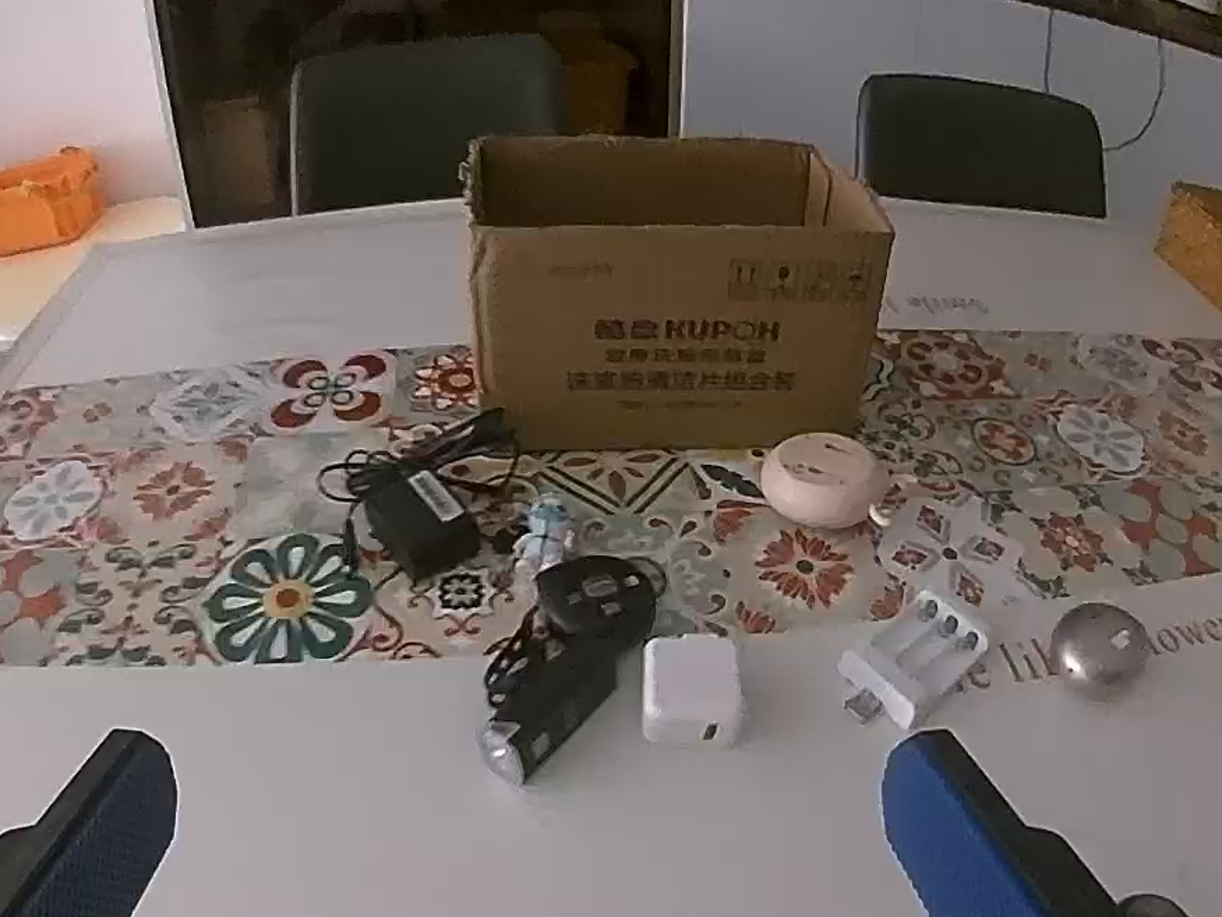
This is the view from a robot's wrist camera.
Which way should a virtual pan shift the view, right or left, so that the white battery charger drifts toward the centre? right
Which of the white charger cube at (691, 691) or the open cardboard box at (670, 300) would leave more free room in a box after being packed? the white charger cube
From a fixed spot the same distance from both, which of the open cardboard box at (670, 300) or the white battery charger would need less zoom to fill the frame? the open cardboard box
If the white battery charger and the white charger cube at (691, 691) exchange spots in this image, where does the white charger cube at (691, 691) sit relative to the white battery charger, left or right? right
If the aim is to nudge the pink round gadget at (816, 478) so it ends up nearer the round black gadget at (600, 593), should the gripper contact the pink round gadget at (816, 478) on its right or left side from the camera's perspective? right
